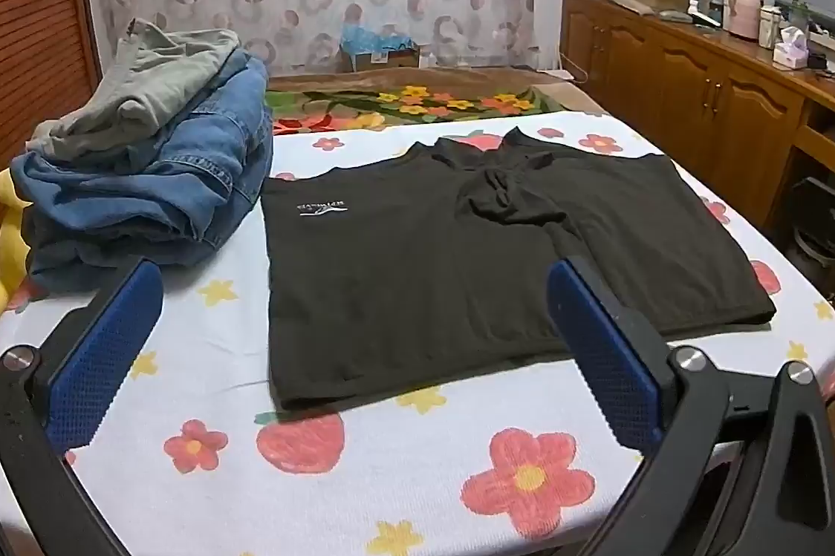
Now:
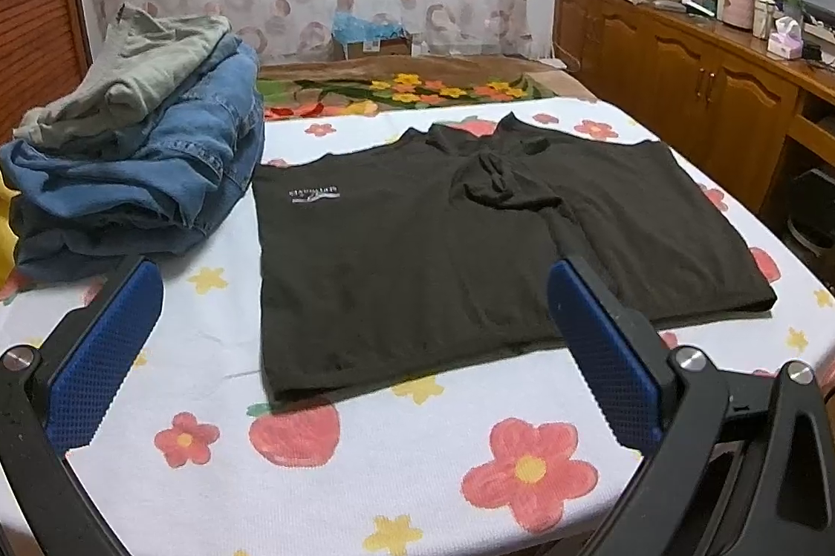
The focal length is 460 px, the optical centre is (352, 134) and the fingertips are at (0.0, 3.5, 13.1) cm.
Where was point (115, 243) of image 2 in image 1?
[126, 255]
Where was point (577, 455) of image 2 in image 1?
[575, 464]
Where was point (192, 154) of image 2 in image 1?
[202, 169]
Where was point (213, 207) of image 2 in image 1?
[223, 221]
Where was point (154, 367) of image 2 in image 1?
[164, 375]
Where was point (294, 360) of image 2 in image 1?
[302, 370]
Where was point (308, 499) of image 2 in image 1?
[313, 503]
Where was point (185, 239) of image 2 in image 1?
[195, 252]
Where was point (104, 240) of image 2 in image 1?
[115, 251]
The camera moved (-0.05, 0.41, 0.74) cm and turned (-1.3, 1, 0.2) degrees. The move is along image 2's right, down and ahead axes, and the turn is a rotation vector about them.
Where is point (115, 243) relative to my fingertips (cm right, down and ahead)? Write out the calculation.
Match in image 1: (126, 255)
Lens distortion: too large to triangulate
Depth ≈ 29.9 cm
Right of the camera ≈ -17.4 cm
Down from the camera ≈ 8.0 cm
Offset = (right, down, depth) − fingertips = (-17.4, 8.0, 29.9) − (0.0, 3.5, 13.1) = (-17.4, 4.5, 16.8) cm
Between the fingers? no
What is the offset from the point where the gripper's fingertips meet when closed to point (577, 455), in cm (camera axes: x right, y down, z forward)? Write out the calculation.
Match in image 1: (575, 464)
Lens distortion: too large to triangulate
Depth ≈ 16.7 cm
Right of the camera ≈ 11.3 cm
Down from the camera ≈ 16.0 cm
Offset = (right, down, depth) − fingertips = (11.3, 16.0, 16.7) − (0.0, 3.5, 13.1) = (11.3, 12.5, 3.6) cm
Between the fingers? no
